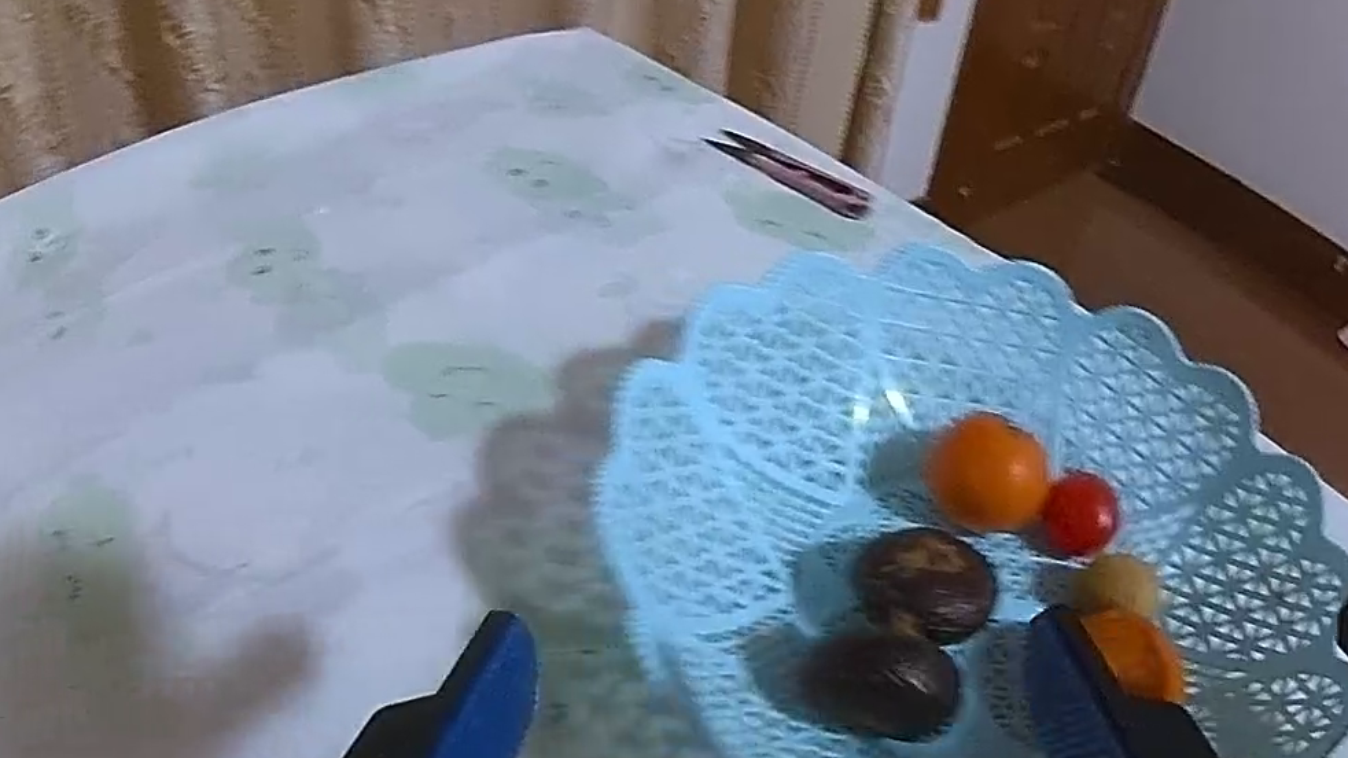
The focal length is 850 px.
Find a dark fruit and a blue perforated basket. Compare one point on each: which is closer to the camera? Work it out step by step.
Dark fruit: at (921, 581), depth: about 21.8 cm
Blue perforated basket: at (769, 451), depth: about 26.0 cm
Comparison: 21.8 < 26.0
Closer to the camera: dark fruit
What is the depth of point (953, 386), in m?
0.291
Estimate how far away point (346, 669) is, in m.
0.201
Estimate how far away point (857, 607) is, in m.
0.239
